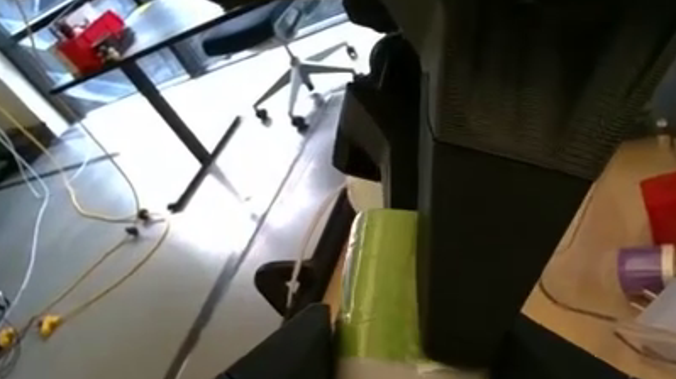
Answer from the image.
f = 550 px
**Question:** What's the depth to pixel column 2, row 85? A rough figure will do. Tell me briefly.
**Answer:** Close to 4.6 meters.

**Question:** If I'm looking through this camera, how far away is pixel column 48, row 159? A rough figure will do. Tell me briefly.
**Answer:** 4.5 meters.

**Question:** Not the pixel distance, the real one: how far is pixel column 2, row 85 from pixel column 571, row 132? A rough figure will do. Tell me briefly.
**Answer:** Looks like 5.3 meters.

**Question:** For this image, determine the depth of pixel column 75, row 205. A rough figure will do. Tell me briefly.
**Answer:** Depth: 3.5 meters.

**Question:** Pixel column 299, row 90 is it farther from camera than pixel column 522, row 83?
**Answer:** Yes

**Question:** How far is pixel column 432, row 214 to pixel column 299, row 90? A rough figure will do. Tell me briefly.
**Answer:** Roughly 3.0 meters.

